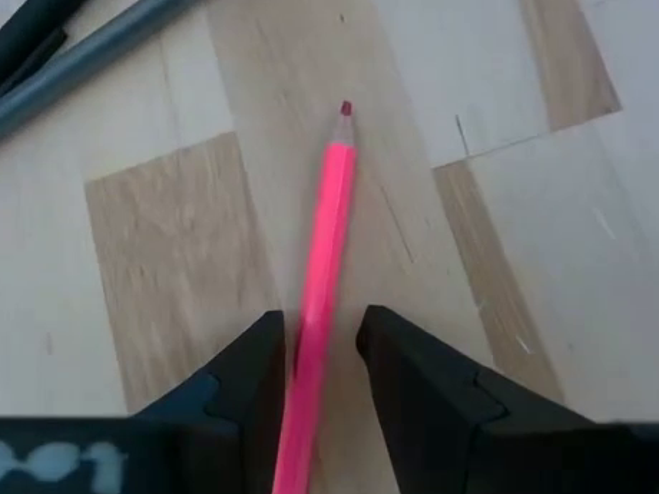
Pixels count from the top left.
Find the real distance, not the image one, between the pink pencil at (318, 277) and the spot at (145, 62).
A string stretched from the pink pencil at (318, 277) to the spot at (145, 62) would measure 5 centimetres.
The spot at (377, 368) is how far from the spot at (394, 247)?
The distance separating the spot at (394, 247) and the spot at (377, 368) is roughly 2 centimetres.
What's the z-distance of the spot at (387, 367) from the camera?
From the lens, the spot at (387, 367) is about 7 centimetres away.
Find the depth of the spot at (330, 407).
The distance between the lens and the spot at (330, 407) is 8 centimetres.
